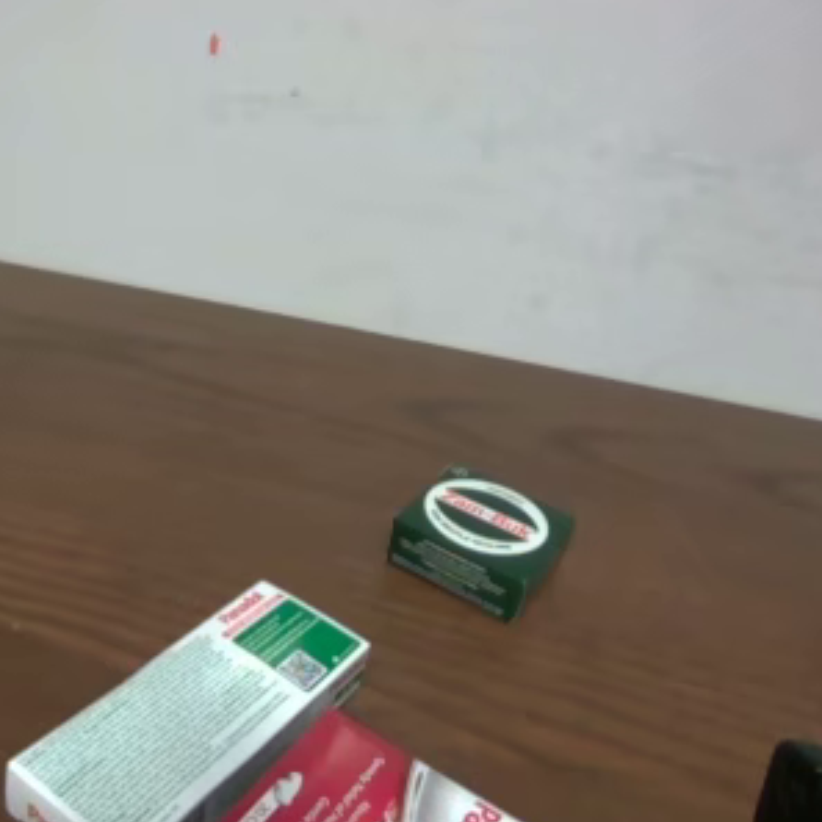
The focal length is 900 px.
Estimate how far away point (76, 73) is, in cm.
57.5
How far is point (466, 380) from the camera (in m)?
0.573
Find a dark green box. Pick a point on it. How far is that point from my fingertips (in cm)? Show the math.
Where the fingertips would meet: pixel (302, 794), depth ≈ 9.5 cm
Dark green box: pixel (480, 541), depth ≈ 38.3 cm
Forward = object depth - fingertip depth = 38.3 - 9.5 = 28.8 cm
Right of the fingertips ≈ 7.3 cm
Down from the fingertips ≈ -0.6 cm
Straight-line distance = √(forward² + right² + down²) = √(28.8² + 7.3² + (-0.6)²) = 29.7 cm
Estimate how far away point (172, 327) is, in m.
0.595
